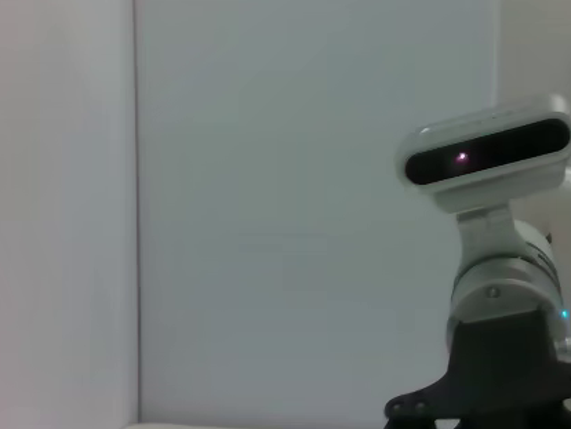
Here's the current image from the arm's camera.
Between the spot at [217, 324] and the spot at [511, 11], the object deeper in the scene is the spot at [511, 11].
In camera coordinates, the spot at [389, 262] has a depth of 85.7 centimeters.
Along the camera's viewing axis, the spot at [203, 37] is 87.1 centimeters out.
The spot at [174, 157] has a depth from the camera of 88.5 centimeters.
